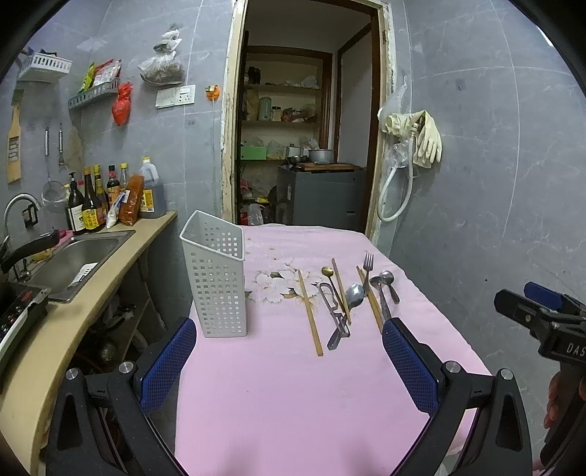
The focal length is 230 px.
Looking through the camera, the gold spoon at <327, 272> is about 504 millimeters away.
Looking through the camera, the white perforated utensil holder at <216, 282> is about 276 millimeters away.
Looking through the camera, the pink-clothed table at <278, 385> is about 257 millimeters away.
